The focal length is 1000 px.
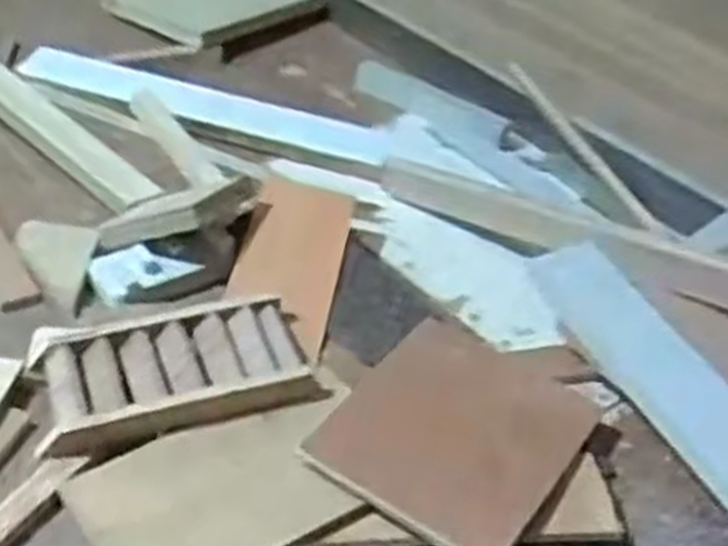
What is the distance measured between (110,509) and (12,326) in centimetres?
20.4

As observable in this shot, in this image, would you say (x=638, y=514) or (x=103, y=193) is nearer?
(x=638, y=514)

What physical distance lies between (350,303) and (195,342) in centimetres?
11.7

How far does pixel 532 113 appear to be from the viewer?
1.014 m

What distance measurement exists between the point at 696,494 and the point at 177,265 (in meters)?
0.390

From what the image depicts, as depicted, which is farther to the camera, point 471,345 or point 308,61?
point 308,61

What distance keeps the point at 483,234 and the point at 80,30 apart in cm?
68.2

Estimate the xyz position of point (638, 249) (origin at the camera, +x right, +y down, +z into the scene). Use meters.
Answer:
(0.197, -0.016, 0.756)

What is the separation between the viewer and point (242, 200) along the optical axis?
30.99 inches

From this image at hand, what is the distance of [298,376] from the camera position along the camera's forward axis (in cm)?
63.5

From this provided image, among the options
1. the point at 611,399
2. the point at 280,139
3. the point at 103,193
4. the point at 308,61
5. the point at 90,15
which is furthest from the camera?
the point at 90,15

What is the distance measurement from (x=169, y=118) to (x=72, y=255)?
0.224m

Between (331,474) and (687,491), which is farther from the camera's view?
(687,491)

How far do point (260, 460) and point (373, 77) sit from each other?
1.840ft

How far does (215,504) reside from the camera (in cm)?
59.0

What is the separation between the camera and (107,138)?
2.969 feet

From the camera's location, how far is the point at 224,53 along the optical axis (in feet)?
3.601

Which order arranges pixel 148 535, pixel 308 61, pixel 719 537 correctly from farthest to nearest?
1. pixel 308 61
2. pixel 719 537
3. pixel 148 535

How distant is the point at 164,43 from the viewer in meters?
1.096

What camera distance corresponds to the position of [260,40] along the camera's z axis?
1117 mm

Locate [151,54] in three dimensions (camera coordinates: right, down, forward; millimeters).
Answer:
(-235, -241, 1093)

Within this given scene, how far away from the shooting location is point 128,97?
37.00 inches

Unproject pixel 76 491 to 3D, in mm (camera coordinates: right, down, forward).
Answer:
(-169, 129, 568)
